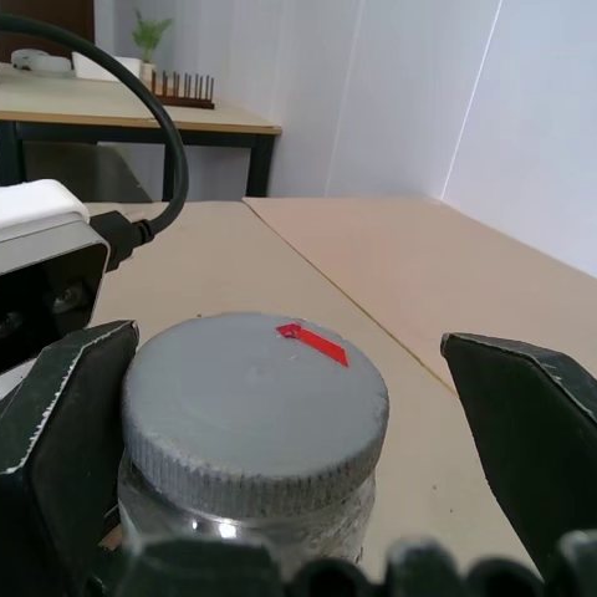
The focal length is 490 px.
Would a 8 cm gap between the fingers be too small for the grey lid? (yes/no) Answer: no
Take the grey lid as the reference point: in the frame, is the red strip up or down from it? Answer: up
